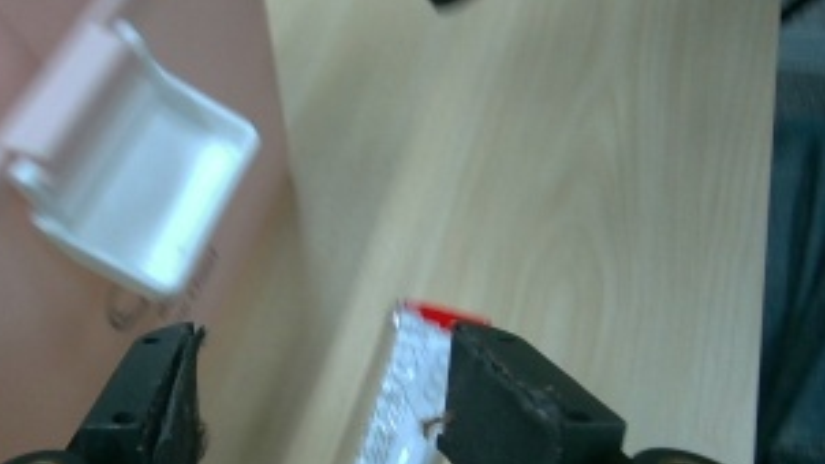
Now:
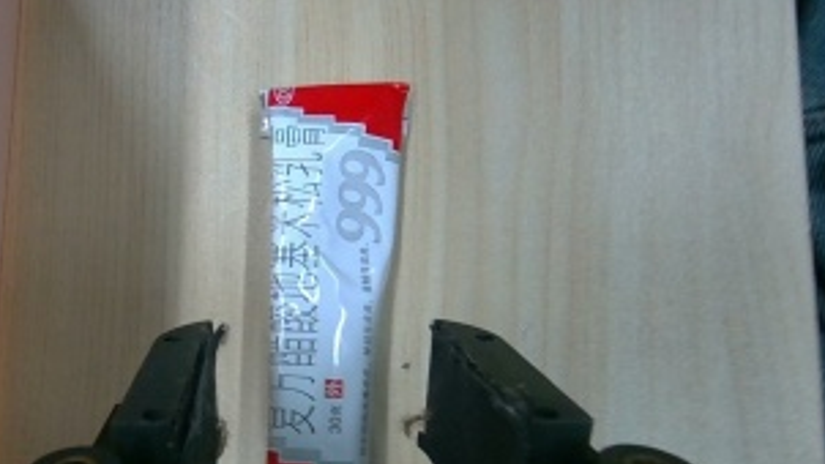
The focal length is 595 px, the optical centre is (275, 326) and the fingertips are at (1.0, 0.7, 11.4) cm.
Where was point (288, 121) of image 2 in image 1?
[410, 321]
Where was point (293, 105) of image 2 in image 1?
[418, 313]
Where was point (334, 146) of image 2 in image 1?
[435, 342]
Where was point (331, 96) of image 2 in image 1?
[443, 314]
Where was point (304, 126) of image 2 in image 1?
[420, 327]
